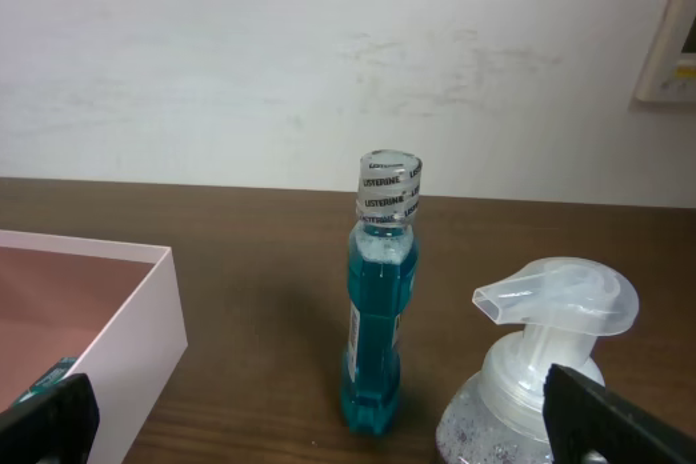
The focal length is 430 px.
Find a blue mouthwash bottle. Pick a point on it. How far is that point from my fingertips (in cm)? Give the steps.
Where the fingertips would meet: at (301, 397), depth ≈ 9.5 cm
Blue mouthwash bottle: at (382, 240), depth ≈ 21.6 cm
Ahead = object depth - fingertip depth = 21.6 - 9.5 = 12.1 cm
Right of the fingertips ≈ 4.0 cm
Down from the fingertips ≈ -3.4 cm
Distance = sqrt(ahead^2 + right^2 + down^2) = sqrt(12.1^2 + 4.0^2 + (-3.4)^2) = 13.2 cm
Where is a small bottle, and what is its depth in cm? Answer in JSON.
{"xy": [566, 295], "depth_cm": 13.9}
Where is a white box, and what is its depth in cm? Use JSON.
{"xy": [134, 352], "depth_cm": 26.3}
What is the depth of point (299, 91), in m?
0.557
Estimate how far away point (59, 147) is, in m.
0.638
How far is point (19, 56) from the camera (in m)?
0.576
